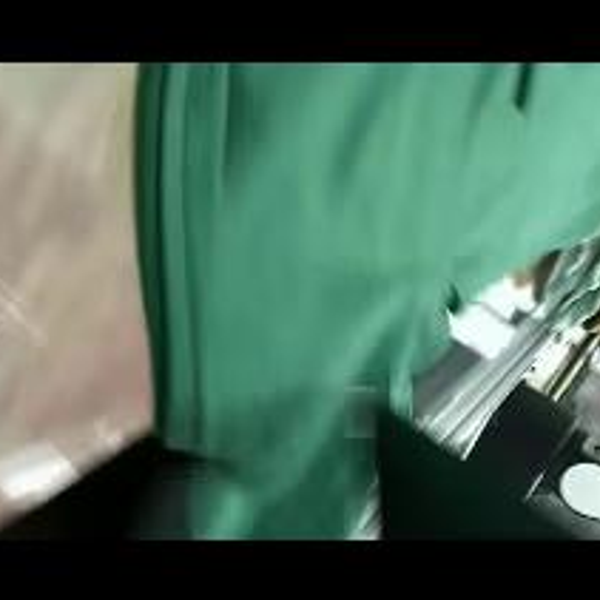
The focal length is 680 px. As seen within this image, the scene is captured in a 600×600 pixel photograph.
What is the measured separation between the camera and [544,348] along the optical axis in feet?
2.482

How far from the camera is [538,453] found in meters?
0.698

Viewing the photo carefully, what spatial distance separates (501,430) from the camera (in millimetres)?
711

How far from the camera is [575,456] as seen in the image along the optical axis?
0.714 meters

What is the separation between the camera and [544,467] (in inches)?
27.66

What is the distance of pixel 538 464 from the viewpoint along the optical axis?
0.694m

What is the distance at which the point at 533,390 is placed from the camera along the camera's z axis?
71.0 centimetres

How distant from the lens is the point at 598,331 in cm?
92.3

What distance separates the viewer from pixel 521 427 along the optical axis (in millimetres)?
705
